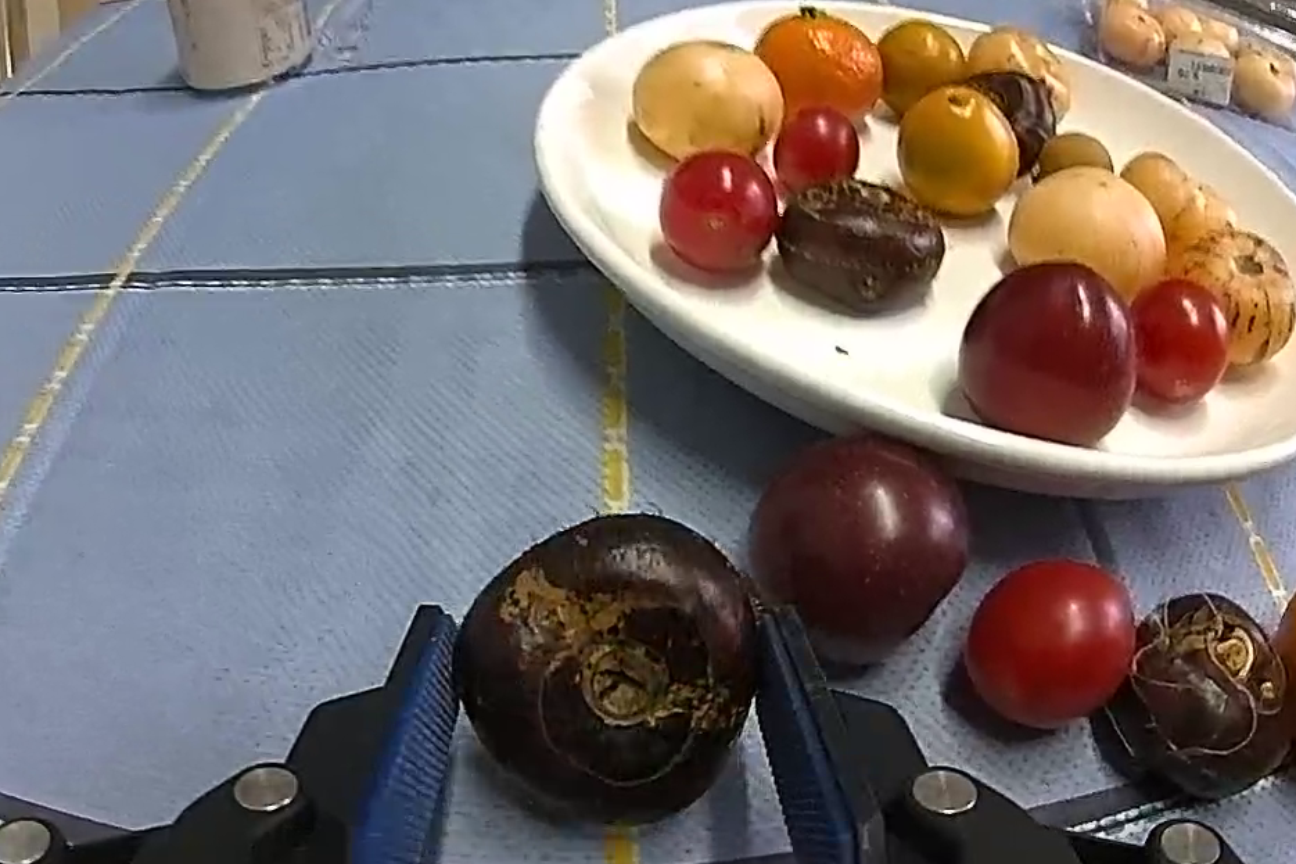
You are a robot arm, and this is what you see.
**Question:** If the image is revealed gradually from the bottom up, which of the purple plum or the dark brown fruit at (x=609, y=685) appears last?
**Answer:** the purple plum

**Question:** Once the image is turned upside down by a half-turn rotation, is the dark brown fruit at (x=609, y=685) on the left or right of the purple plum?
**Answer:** right

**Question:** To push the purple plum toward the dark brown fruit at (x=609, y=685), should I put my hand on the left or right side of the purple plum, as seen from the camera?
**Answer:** right

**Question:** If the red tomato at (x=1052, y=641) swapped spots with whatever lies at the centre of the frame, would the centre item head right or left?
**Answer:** right

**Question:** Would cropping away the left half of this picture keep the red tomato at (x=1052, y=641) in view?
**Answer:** yes

